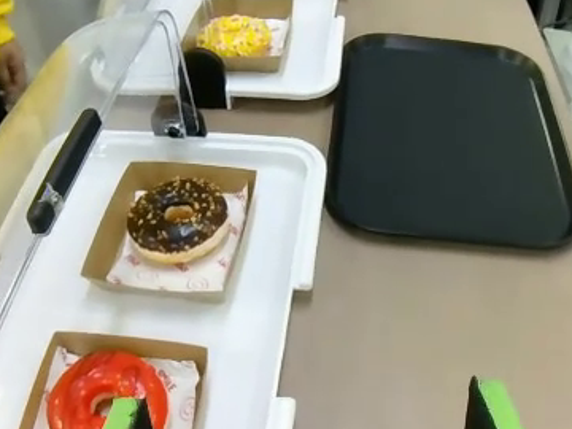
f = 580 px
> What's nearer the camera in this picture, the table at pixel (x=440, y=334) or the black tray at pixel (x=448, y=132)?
table
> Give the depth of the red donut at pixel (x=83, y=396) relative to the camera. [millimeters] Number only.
389
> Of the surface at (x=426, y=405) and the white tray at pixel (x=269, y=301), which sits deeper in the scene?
white tray at pixel (x=269, y=301)
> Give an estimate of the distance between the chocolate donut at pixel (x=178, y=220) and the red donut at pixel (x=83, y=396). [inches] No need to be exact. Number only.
7
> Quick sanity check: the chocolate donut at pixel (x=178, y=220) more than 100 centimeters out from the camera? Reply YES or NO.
NO
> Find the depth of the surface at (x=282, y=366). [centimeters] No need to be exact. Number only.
45
